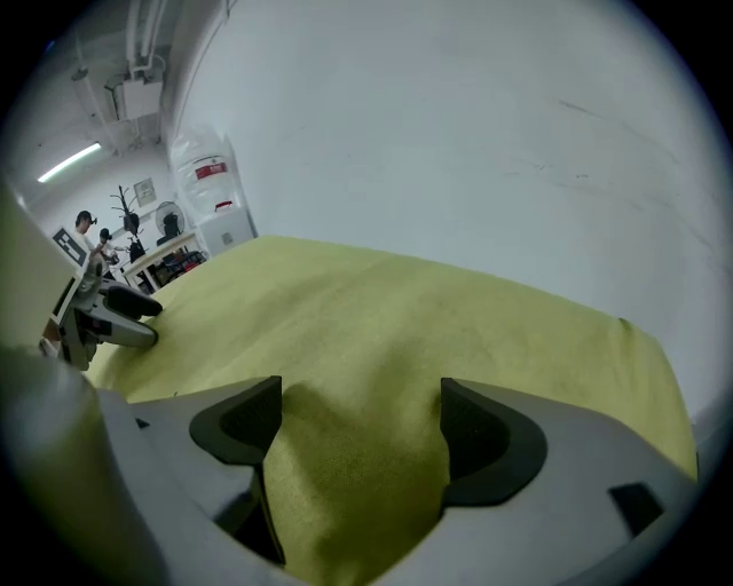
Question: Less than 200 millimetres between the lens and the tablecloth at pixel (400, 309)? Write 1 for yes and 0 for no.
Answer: 1

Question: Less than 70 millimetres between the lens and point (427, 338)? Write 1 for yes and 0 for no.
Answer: 0

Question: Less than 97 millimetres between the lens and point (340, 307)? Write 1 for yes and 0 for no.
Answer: 0

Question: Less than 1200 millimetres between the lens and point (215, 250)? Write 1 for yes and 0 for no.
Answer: 1

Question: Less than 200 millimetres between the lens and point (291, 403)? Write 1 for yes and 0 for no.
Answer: 1

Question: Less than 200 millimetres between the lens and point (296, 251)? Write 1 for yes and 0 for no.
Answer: 0

